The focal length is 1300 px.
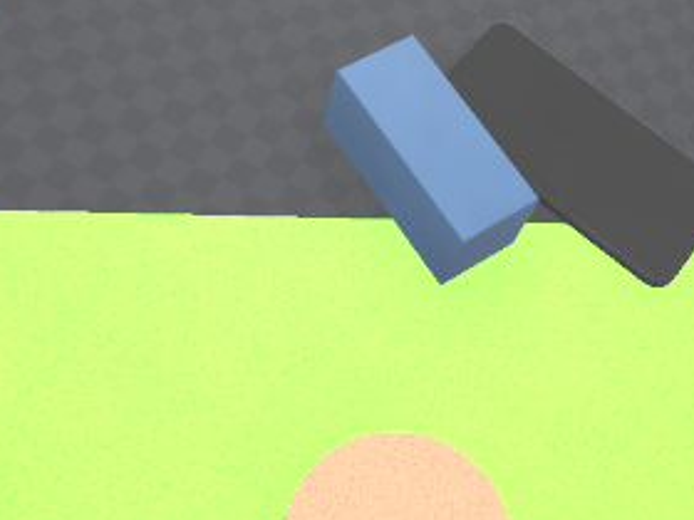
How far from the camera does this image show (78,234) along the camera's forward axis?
1.945 feet

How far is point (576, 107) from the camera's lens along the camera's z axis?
65.4 centimetres

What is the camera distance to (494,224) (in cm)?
57.3

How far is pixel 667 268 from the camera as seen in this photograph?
0.622m

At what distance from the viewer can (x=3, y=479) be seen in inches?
21.40
